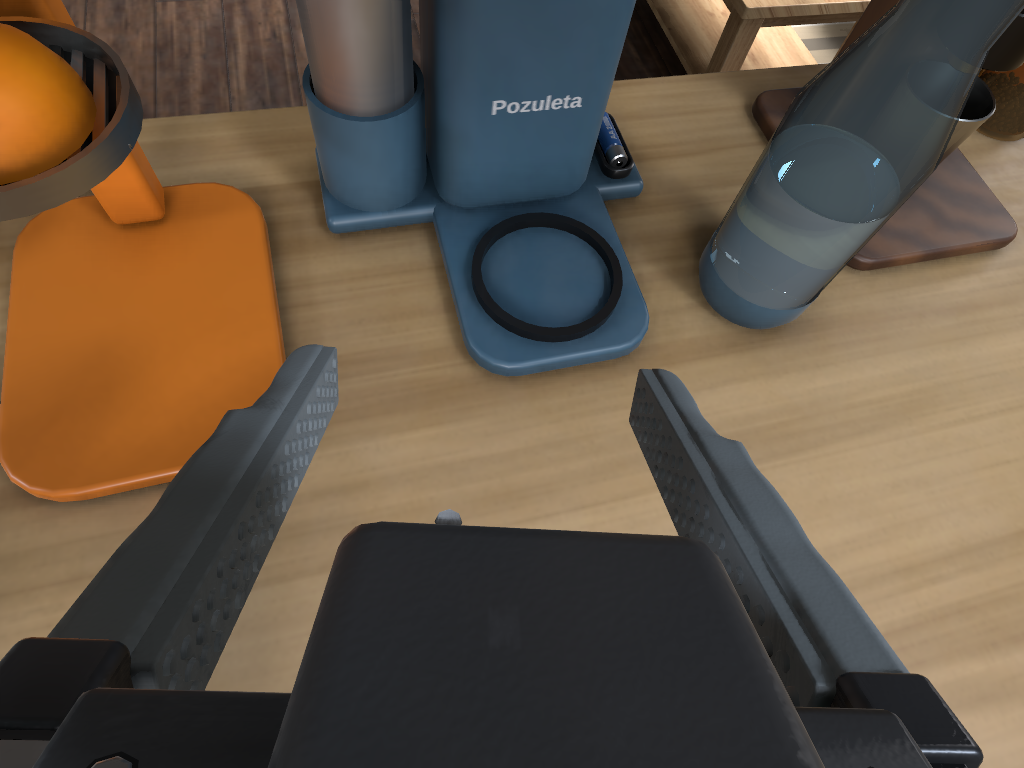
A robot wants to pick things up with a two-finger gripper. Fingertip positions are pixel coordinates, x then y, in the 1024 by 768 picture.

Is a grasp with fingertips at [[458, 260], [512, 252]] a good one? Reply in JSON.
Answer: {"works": true}

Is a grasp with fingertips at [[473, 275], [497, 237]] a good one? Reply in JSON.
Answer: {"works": false, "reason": "too_narrow"}

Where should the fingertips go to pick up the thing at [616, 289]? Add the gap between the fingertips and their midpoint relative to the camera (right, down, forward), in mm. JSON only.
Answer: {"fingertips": [[591, 287], [634, 298]], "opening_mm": 29, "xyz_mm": [67, -60, 407]}

